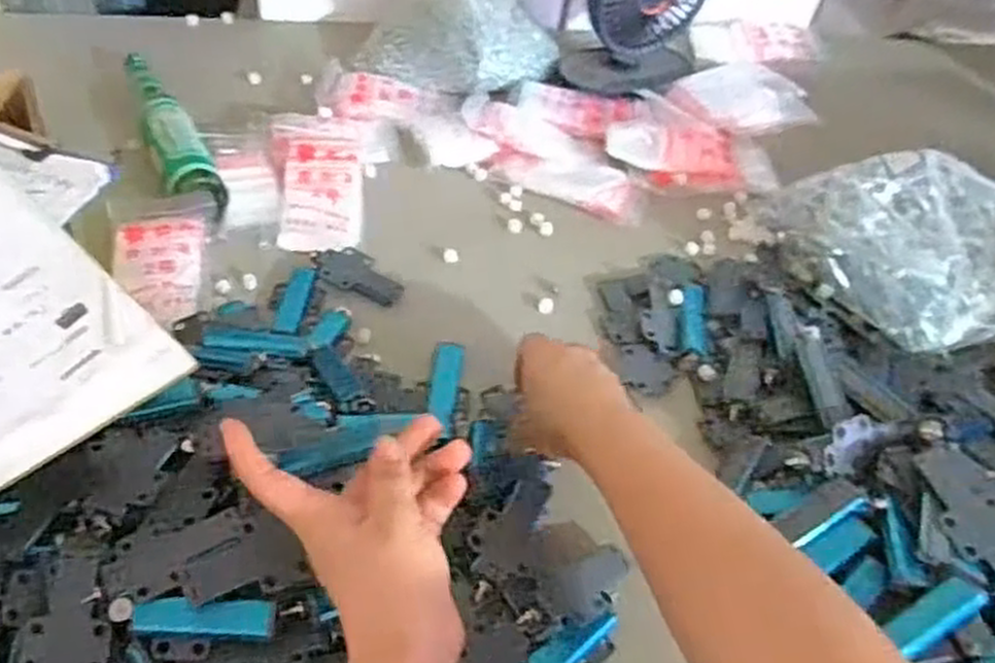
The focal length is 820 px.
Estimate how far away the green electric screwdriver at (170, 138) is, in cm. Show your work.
Edges: (128, 55), (219, 222)
Real size across the line of sight ~ 17.6 cm
Apparent size = sqrt((219 - 128)**2 + (222 - 55)**2) = 190 px
Distance from the camera = focal length * real size / apparent size = 820 * 17.6 / 190 = 76.0 cm
